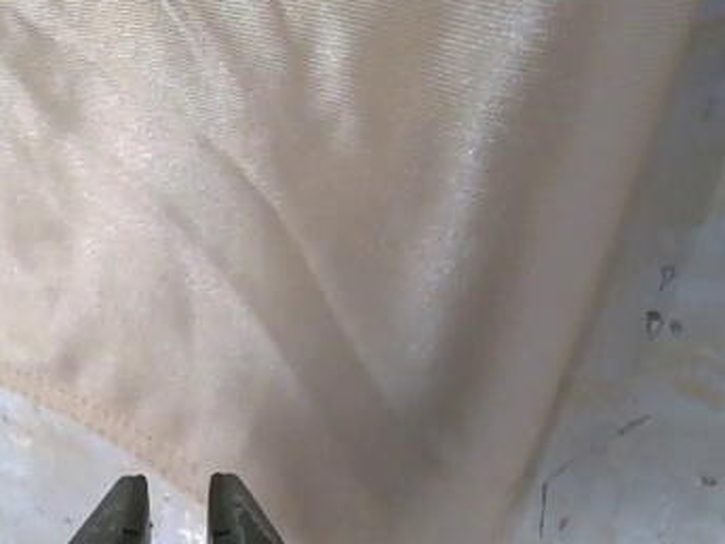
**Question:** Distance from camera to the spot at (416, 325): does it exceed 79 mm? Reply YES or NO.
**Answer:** YES

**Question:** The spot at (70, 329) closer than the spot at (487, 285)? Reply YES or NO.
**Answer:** NO

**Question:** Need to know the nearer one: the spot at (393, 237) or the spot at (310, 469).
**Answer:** The spot at (393, 237)

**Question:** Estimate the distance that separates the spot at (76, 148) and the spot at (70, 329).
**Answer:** Roughly 40 mm

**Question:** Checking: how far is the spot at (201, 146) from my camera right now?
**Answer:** Roughly 147 mm

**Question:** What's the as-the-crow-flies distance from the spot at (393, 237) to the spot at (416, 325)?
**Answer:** Roughly 15 mm

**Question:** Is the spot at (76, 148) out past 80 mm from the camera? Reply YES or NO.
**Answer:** YES

